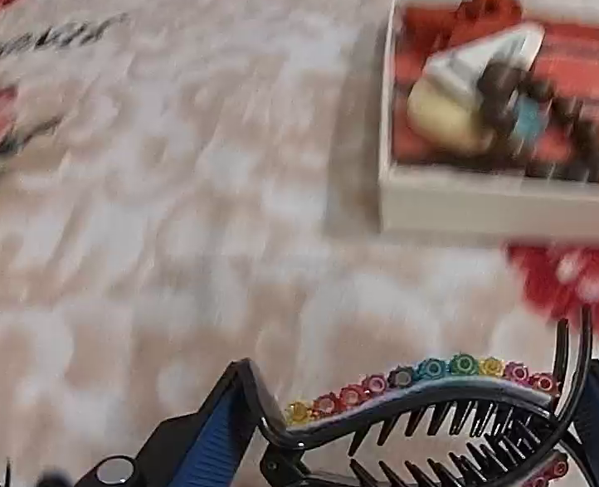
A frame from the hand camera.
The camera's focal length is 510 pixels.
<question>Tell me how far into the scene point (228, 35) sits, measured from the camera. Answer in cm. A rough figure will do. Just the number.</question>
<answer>41</answer>
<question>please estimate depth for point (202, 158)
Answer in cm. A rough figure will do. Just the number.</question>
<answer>29</answer>
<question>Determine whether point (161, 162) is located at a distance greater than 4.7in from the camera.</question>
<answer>Yes</answer>
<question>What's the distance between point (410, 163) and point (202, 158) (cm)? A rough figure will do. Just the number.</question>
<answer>12</answer>
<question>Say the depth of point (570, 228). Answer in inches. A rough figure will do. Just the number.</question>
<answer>8</answer>
